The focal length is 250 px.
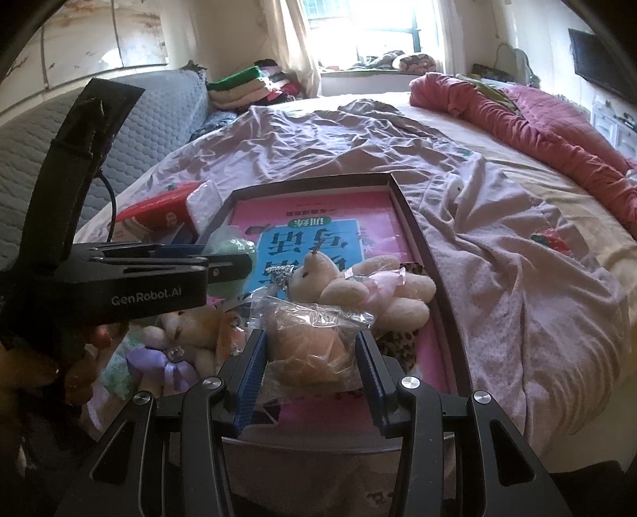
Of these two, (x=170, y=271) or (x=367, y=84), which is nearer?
(x=170, y=271)

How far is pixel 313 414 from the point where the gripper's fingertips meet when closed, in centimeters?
5.6

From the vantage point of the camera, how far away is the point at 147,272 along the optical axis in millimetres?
87

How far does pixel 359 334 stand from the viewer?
109mm

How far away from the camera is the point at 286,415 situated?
0.140 m

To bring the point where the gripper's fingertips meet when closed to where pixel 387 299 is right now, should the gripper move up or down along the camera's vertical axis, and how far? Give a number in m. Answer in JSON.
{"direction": "up", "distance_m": 0.021}

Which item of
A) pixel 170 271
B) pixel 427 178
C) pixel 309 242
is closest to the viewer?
pixel 170 271

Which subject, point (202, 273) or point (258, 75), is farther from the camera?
point (258, 75)

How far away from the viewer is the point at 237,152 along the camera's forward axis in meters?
0.578

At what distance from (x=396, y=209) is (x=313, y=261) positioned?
0.542ft

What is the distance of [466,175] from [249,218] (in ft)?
1.115

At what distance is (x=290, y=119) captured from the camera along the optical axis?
0.747 meters

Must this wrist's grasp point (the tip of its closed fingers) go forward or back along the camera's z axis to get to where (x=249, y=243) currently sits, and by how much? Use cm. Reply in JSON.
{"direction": "forward", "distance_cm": 5.3}

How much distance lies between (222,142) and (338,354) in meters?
0.730

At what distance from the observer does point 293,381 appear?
0.108 metres

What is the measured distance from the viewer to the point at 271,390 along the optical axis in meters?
0.114

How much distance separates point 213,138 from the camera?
0.654 meters

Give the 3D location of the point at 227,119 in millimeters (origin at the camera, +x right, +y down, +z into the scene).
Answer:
(-566, -1009, 1321)

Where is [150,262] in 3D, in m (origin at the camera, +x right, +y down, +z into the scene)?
(-0.083, -0.005, 0.106)

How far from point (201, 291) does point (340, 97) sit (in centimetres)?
169.1

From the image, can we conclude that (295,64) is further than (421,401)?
Yes

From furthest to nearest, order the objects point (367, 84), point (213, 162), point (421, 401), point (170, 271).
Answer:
point (367, 84) > point (213, 162) > point (170, 271) > point (421, 401)

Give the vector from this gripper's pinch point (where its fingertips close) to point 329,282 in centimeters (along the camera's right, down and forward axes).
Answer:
(0.9, -3.0, 2.4)

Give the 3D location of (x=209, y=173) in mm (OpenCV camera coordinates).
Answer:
(-255, -240, 529)

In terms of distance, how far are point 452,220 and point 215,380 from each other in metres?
0.271

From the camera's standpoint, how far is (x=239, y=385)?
7.5 centimetres

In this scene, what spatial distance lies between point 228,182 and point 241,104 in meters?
1.578
